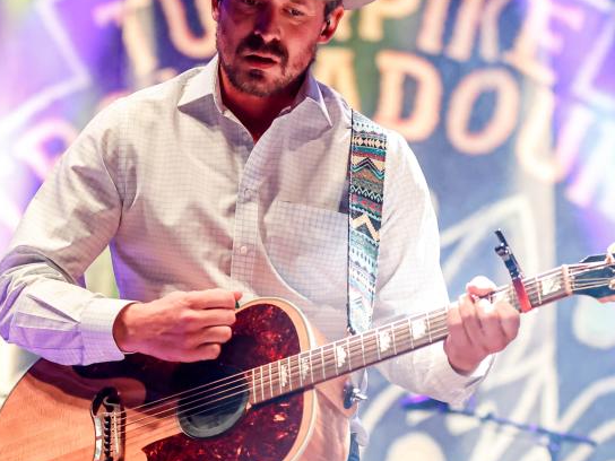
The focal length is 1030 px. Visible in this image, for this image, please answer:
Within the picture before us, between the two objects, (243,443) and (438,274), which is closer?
(243,443)

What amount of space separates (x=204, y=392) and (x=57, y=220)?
691 mm

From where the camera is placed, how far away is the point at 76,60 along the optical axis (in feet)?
18.0

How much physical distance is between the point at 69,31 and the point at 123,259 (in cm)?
295

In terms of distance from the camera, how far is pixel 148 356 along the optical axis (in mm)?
2608

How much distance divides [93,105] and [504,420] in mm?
2657

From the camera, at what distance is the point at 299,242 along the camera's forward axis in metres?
2.84

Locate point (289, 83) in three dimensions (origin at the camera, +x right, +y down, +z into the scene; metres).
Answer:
(-0.05, -0.42, 2.91)

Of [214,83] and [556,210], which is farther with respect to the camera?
[556,210]

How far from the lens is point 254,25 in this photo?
9.33ft

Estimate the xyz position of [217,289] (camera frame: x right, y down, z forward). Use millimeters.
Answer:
(-222, 147, 2548)

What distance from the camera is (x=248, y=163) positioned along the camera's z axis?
2.85 m

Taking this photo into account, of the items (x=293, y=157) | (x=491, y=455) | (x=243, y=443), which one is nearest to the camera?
(x=243, y=443)

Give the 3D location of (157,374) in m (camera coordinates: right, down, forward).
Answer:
(-0.38, 0.36, 2.58)

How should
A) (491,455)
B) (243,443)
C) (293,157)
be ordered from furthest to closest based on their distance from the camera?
(491,455) > (293,157) > (243,443)

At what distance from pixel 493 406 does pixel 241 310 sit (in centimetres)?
306

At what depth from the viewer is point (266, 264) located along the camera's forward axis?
278cm

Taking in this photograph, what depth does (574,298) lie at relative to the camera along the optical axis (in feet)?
17.9

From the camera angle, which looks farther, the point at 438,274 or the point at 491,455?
the point at 491,455

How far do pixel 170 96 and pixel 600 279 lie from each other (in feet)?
4.35

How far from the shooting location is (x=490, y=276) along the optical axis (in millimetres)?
5446

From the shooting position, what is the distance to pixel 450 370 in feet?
8.63

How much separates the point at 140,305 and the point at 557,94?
359 centimetres
